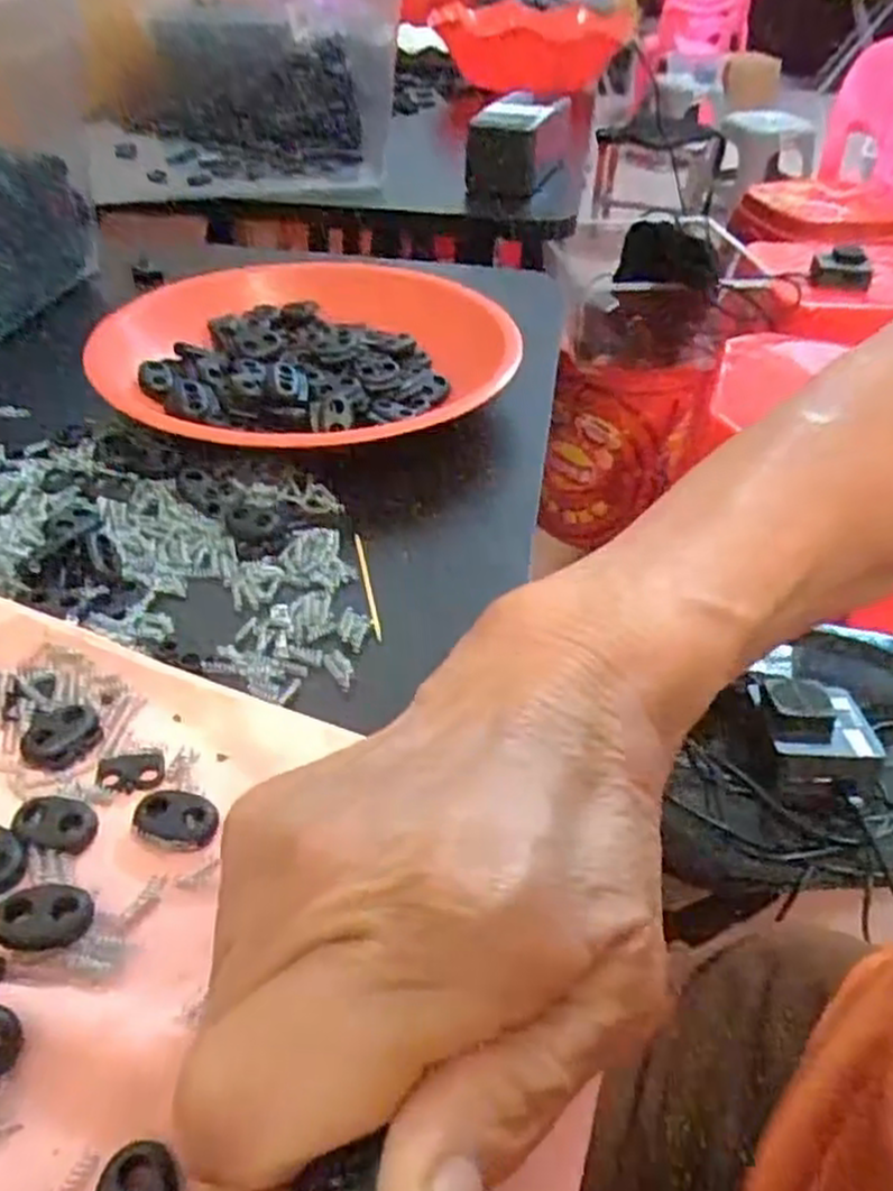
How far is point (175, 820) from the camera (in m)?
0.228
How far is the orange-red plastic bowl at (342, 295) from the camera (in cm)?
41.7
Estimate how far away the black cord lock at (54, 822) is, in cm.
22.8
